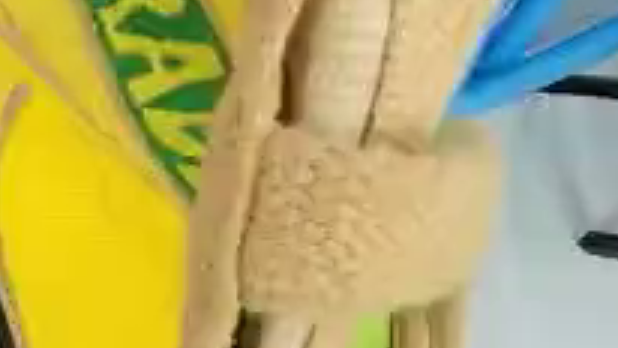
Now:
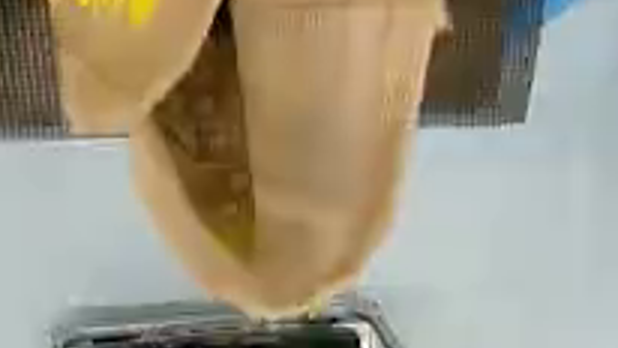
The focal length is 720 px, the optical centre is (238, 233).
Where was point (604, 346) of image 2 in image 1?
out of view
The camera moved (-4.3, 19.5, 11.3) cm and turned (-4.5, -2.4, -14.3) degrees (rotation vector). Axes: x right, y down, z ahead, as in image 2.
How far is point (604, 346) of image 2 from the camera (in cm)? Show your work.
Same point in image 1: out of view, so can't triangulate
Estimated depth ≈ 138.2 cm
